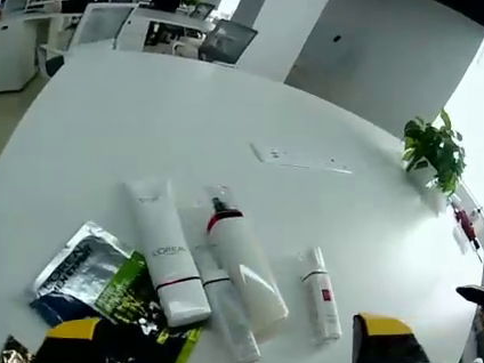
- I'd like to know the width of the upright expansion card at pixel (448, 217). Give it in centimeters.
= not in the image
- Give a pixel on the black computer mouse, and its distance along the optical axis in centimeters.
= black computer mouse not found
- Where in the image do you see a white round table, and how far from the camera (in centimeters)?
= (204, 107), 50.6 cm
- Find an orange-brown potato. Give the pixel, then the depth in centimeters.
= no orange-brown potato visible
